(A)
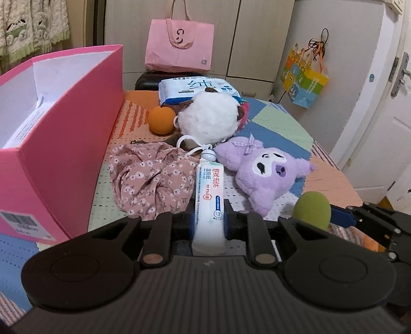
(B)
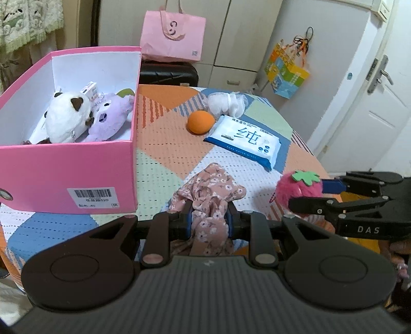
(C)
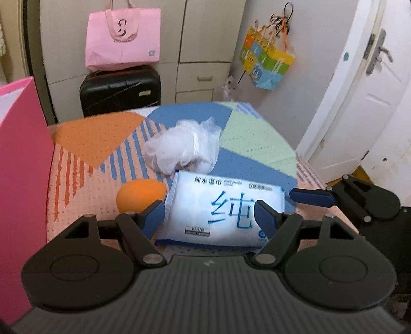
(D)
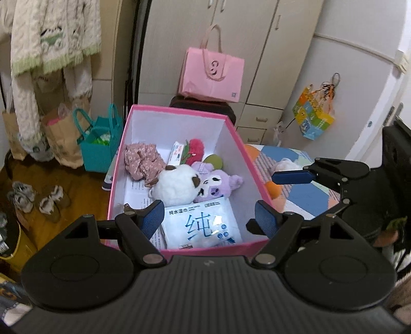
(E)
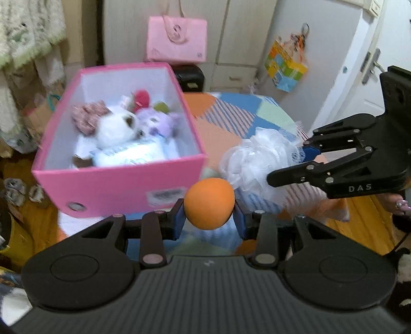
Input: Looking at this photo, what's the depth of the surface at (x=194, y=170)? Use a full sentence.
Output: The surface at (x=194, y=170) lies at roughly 22 cm from the camera.
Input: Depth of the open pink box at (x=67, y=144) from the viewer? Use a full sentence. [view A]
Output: Along the camera's viewing axis, the open pink box at (x=67, y=144) is 12 cm out.
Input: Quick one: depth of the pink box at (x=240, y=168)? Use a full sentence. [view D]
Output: Relative to the camera, the pink box at (x=240, y=168) sits at a depth of 34 cm.
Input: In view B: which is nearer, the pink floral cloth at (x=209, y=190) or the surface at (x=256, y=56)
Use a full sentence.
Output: From the camera's viewpoint, the closer of the pink floral cloth at (x=209, y=190) and the surface at (x=256, y=56) is the pink floral cloth at (x=209, y=190).
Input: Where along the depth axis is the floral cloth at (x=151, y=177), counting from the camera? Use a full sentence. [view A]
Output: The depth of the floral cloth at (x=151, y=177) is 16 cm.
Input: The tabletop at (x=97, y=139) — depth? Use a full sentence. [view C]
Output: The camera sees the tabletop at (x=97, y=139) at a depth of 24 cm.
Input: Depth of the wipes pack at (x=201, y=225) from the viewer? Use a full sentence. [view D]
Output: The picture puts the wipes pack at (x=201, y=225) at a depth of 28 cm.
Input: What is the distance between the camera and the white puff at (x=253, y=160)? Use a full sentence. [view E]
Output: The white puff at (x=253, y=160) appears at a camera distance of 19 cm.
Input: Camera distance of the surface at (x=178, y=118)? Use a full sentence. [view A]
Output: The distance between the lens and the surface at (x=178, y=118) is 24 cm.
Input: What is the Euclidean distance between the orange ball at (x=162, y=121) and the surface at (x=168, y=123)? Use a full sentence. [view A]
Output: The actual distance between the orange ball at (x=162, y=121) and the surface at (x=168, y=123) is close to 1 cm.
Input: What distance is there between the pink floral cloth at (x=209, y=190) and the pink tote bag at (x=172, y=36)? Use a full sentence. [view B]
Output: From the pink floral cloth at (x=209, y=190) to the pink tote bag at (x=172, y=36) it is 93 cm.
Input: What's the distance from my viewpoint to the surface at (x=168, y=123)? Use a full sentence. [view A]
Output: The surface at (x=168, y=123) has a depth from the camera of 25 cm.
